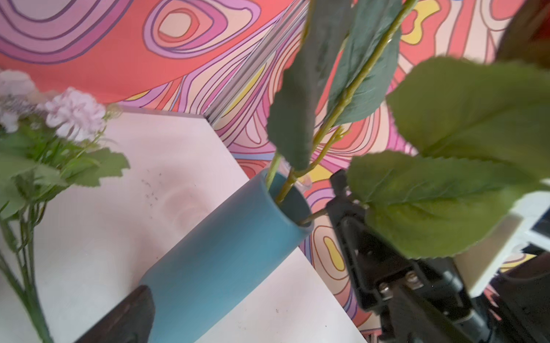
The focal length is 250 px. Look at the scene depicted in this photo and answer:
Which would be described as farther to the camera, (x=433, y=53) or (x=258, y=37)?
(x=258, y=37)

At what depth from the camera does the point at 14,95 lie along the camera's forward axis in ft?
0.576

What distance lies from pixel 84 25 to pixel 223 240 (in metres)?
0.371

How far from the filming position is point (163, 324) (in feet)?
0.855

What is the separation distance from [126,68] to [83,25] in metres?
0.102

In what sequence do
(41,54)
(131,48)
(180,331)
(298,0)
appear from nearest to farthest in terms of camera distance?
(180,331), (41,54), (131,48), (298,0)

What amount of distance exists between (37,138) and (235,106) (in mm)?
581

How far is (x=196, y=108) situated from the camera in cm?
70.2

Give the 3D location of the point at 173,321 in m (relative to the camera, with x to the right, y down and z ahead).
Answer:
(-0.105, 0.145, 0.258)

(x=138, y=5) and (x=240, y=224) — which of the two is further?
(x=138, y=5)

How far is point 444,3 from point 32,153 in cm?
72.4

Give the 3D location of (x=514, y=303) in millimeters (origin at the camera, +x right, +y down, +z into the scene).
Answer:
(183, 94, 193)

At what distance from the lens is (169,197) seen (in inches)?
16.71

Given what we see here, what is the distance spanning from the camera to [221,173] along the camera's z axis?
58.8cm

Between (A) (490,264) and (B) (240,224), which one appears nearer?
(A) (490,264)

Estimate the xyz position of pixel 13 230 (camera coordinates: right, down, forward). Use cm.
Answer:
(-21.8, 4.6, 20.3)

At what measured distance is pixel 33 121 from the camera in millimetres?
178

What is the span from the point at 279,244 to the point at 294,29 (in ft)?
1.957

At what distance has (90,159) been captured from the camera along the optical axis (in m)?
0.220

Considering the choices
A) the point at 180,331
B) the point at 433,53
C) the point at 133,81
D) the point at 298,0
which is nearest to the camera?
the point at 180,331

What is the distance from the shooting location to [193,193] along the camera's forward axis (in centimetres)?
47.2

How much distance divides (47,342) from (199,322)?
12.3cm

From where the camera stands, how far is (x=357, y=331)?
605mm
